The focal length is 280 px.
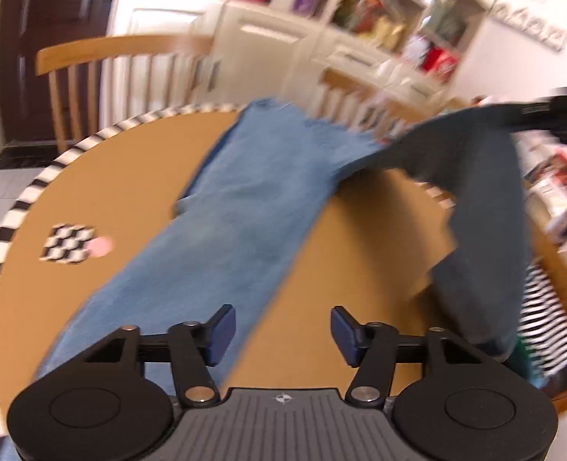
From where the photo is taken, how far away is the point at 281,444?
41 mm

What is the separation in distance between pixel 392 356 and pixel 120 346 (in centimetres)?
9.2

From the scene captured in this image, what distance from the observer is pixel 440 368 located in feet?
0.20

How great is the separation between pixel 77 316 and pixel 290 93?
1.28m

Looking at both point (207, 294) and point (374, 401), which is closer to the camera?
point (374, 401)

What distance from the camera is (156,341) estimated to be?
0.278 feet

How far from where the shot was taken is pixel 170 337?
0.09 meters

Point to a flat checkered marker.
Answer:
(69, 243)

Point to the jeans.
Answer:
(243, 215)

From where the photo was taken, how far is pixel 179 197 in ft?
1.04

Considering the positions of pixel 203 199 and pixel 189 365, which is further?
pixel 203 199

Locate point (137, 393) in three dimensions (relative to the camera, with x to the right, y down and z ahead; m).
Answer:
(-0.034, 0.037, 0.051)

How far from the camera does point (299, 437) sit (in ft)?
0.14

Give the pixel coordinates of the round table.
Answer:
(137,192)

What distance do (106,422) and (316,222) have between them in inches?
12.78

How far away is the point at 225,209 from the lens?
0.30 metres

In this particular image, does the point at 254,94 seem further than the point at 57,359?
Yes

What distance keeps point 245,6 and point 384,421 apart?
4.205 ft

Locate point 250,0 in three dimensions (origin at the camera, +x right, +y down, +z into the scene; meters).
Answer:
(-0.138, -0.954, 0.863)

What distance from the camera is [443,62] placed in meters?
1.21
